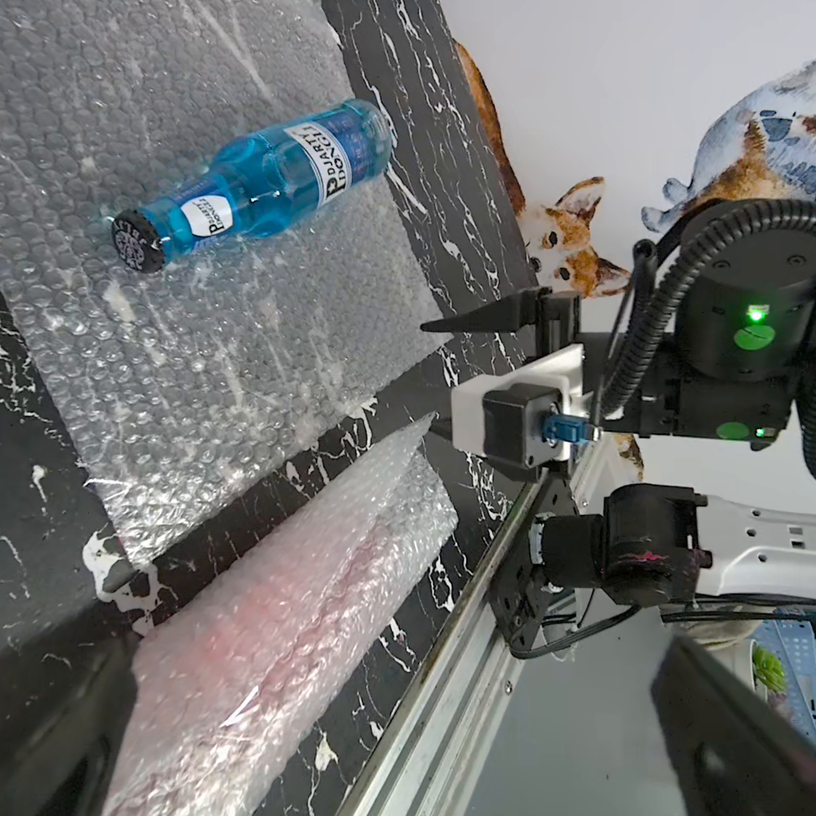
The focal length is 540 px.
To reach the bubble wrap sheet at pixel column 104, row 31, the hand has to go left.
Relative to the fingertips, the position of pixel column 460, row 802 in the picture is lower.
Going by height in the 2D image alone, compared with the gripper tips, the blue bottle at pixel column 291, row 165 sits higher.
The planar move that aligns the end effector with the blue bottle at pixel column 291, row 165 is 5.7 cm to the left and 4.6 cm up.
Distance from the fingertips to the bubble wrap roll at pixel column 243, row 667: 14.7 cm.
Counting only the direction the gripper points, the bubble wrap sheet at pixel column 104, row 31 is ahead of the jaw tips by 26.9 cm.
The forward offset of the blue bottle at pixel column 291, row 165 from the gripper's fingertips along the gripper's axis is 23.7 cm.
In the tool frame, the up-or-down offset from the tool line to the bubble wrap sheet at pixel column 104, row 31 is 10.6 cm up.
